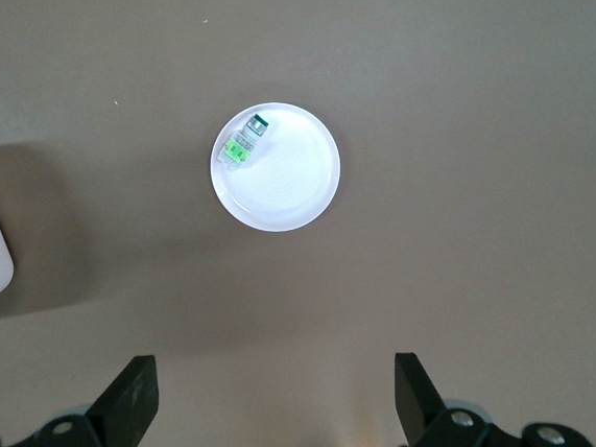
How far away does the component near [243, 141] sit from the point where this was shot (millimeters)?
roughly 552 mm

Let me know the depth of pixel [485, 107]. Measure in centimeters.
roughly 57.3 cm

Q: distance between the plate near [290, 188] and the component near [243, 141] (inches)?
roughly 3.9 in

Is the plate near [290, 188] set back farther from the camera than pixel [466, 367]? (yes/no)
no

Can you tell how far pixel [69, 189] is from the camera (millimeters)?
roughly 595 mm

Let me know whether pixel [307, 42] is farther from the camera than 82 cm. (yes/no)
no

